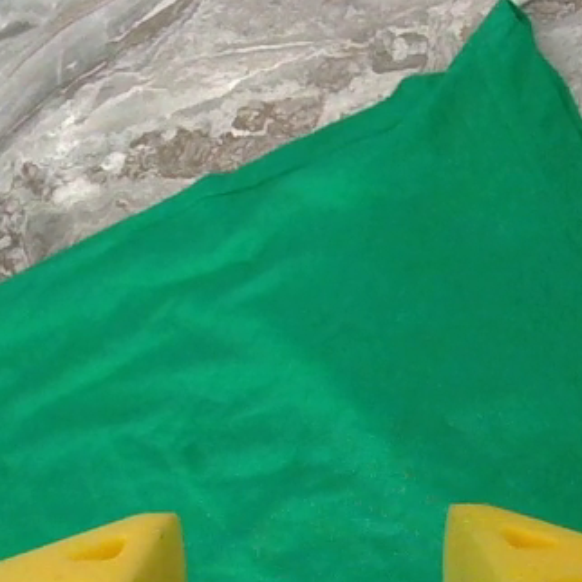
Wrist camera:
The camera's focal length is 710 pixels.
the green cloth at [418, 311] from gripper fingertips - 17.1 cm
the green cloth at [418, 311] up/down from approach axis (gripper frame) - down by 5.0 cm
